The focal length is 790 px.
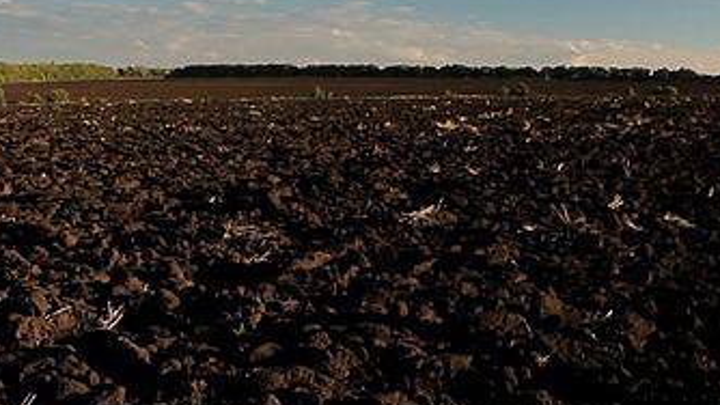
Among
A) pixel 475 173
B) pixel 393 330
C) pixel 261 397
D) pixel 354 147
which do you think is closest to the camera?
pixel 261 397

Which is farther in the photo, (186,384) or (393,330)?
(393,330)

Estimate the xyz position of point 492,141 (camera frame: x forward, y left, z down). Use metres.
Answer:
(11.53, -1.93, -0.90)

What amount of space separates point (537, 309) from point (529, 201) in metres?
2.82

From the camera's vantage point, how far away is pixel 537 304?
5.01 meters

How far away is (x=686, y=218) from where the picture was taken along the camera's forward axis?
23.1 feet

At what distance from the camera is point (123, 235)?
681 centimetres

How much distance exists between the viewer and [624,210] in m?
7.28

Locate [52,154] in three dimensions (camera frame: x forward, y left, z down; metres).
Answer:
(11.66, 4.63, -0.73)

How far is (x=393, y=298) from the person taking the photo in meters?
5.15

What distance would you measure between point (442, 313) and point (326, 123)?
1069 centimetres

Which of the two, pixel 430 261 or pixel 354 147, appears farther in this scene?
pixel 354 147

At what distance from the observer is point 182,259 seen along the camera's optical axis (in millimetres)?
6095

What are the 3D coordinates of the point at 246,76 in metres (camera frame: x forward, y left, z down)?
(69.87, 10.14, -11.31)

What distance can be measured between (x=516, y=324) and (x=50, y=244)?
3.98 metres

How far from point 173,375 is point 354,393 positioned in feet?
3.16

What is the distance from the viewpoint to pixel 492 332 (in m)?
4.64

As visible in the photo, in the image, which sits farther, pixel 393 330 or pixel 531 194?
pixel 531 194

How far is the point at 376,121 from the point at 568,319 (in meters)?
11.1

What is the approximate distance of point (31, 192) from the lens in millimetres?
8700

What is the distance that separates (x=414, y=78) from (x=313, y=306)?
178ft

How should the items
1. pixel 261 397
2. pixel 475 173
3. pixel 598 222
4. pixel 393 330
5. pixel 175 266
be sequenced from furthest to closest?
pixel 475 173 → pixel 598 222 → pixel 175 266 → pixel 393 330 → pixel 261 397

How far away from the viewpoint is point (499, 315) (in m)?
4.83
